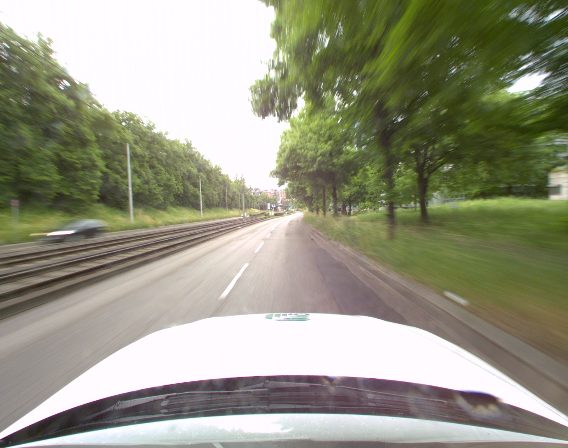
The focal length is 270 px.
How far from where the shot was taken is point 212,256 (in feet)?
32.1

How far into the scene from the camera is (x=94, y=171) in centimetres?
3171

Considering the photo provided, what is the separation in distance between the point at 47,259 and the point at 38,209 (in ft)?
64.3

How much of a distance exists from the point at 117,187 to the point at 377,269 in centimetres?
3782

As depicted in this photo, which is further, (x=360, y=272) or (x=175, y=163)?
(x=175, y=163)

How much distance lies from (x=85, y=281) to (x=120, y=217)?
33268 millimetres

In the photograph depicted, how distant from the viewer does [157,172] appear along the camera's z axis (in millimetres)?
46972

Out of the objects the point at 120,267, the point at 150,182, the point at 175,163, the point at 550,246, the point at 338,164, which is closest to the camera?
the point at 550,246

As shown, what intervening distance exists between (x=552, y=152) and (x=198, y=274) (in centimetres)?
2067

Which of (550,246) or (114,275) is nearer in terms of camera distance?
(550,246)

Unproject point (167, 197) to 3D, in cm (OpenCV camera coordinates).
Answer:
(-2126, -477, 4945)

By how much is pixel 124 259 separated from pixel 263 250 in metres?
5.21

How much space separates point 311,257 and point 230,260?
2689 mm

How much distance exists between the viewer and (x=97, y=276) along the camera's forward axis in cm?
636

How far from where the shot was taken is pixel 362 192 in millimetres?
57238

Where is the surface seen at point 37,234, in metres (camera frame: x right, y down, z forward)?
(-18.85, 0.75, 20.89)

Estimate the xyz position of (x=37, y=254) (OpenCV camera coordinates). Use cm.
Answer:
(-1026, 126, 1142)

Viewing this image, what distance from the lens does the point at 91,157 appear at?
2921cm

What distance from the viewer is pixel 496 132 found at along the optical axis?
1155 cm

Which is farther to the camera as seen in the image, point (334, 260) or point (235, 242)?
point (235, 242)

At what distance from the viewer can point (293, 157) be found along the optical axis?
18868 millimetres

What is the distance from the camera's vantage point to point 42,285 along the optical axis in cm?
589

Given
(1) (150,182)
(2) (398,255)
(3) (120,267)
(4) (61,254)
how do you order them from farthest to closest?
(1) (150,182) > (4) (61,254) > (3) (120,267) > (2) (398,255)
